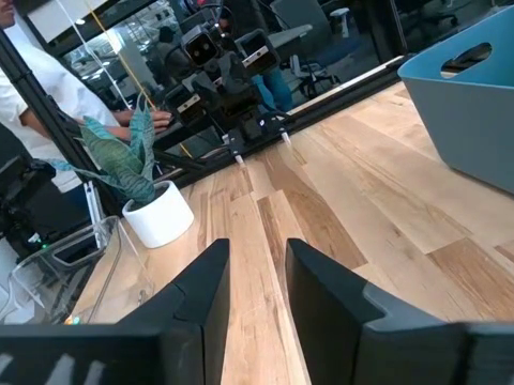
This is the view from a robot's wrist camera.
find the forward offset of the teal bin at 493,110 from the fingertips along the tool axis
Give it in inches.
Approx. 6.9 in.
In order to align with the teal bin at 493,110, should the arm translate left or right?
Right.
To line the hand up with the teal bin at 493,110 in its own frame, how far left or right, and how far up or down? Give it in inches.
Right: 7.6 in, then up: 0.9 in.
